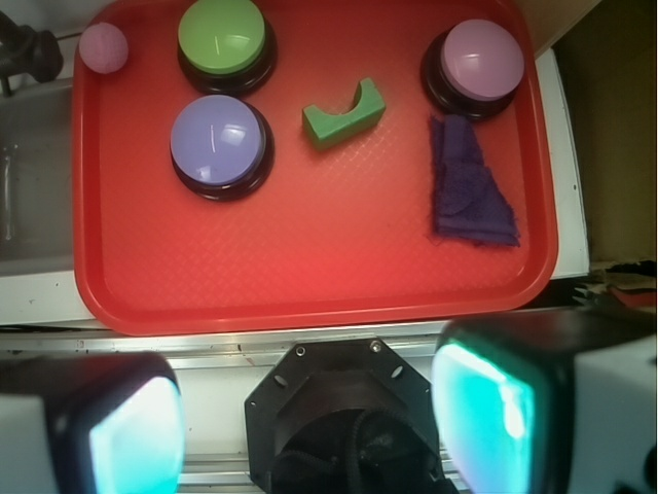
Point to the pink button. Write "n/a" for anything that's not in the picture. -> (480, 64)
